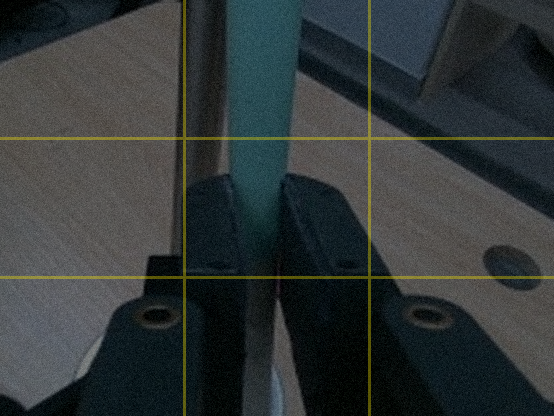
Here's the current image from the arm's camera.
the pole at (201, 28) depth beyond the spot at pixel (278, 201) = 0.089 meters
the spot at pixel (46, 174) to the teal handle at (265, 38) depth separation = 0.446 meters
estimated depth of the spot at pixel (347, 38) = 1.821 meters
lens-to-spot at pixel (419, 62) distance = 1.699 meters
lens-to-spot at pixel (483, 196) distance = 0.591 meters
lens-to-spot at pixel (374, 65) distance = 1.797 meters
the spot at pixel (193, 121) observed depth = 0.219 meters
